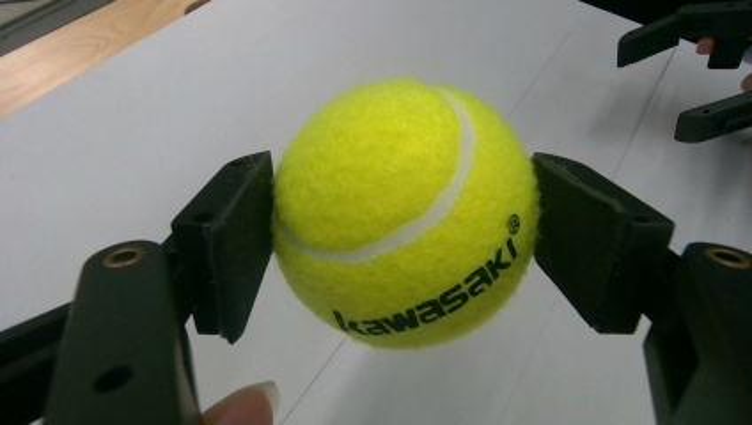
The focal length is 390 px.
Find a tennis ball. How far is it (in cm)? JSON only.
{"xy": [405, 215], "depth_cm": 6.4}
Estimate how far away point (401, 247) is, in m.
0.064
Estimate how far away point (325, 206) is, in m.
0.068
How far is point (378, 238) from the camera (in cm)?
6.5
